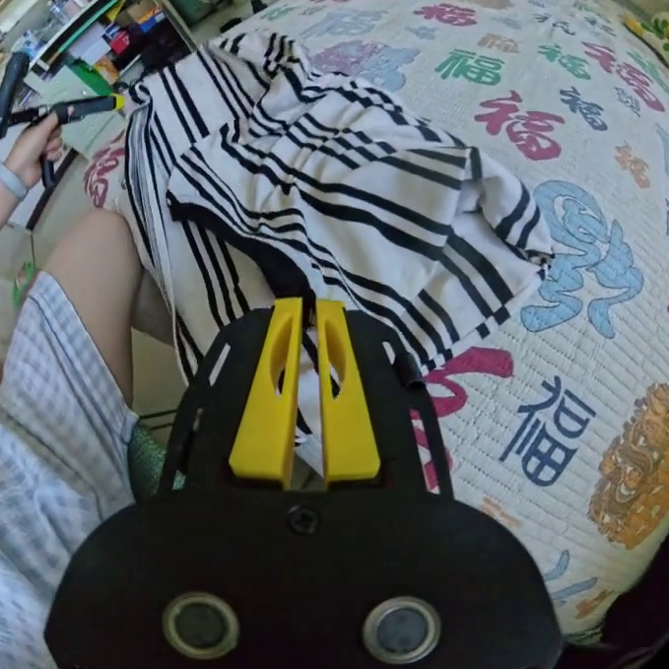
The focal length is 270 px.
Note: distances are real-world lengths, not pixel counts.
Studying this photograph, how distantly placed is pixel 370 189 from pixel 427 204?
1.98 inches

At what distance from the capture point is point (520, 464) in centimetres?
19.0

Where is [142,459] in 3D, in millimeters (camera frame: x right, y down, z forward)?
(-228, 158, 267)

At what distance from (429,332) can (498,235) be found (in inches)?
4.13

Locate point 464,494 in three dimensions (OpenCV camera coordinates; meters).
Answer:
(0.110, 0.134, 0.198)

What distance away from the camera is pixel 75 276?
0.871 ft

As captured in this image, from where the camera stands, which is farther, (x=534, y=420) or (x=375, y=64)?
(x=375, y=64)

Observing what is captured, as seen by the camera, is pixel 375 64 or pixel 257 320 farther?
pixel 375 64

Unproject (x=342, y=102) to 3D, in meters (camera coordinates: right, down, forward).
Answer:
(0.015, -0.264, 0.248)

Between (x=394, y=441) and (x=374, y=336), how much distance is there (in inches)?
1.58

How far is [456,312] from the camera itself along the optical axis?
8.34 inches

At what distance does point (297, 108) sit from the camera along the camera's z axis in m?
0.268

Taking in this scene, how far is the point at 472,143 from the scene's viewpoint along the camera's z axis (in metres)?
0.224

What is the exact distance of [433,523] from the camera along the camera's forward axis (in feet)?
0.157

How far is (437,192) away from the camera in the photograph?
0.193 m

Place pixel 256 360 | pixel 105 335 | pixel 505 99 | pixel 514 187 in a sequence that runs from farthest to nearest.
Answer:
1. pixel 105 335
2. pixel 505 99
3. pixel 514 187
4. pixel 256 360

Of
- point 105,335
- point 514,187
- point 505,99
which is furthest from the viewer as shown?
point 105,335

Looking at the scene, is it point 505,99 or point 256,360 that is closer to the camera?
point 256,360

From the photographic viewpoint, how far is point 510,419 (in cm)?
19.8

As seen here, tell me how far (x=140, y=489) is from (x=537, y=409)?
428 millimetres

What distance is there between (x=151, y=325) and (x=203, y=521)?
1.595ft

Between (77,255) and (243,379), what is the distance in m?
0.408

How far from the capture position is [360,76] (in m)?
0.264
